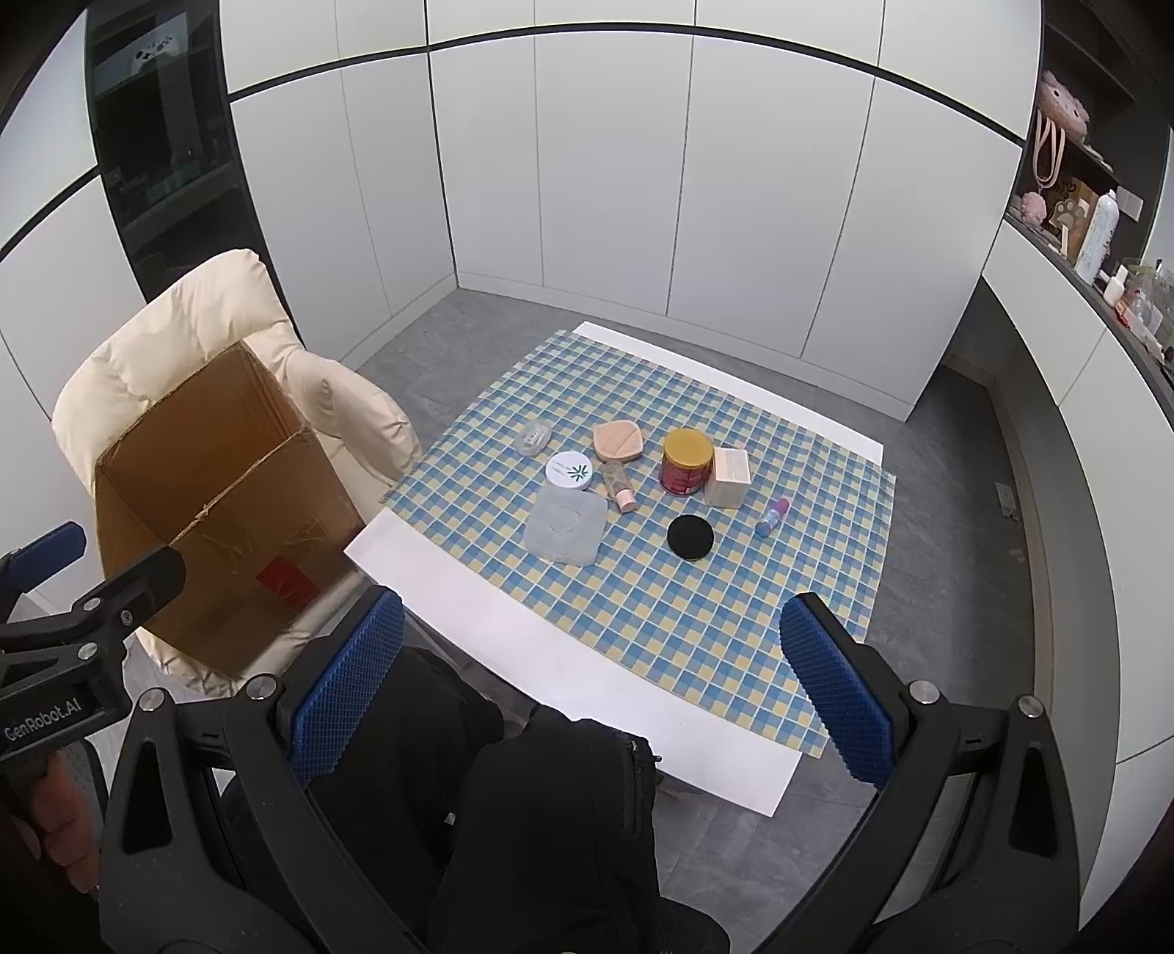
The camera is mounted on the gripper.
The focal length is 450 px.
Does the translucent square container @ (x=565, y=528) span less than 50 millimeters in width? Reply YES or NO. NO
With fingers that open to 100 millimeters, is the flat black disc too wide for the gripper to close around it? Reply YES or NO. NO
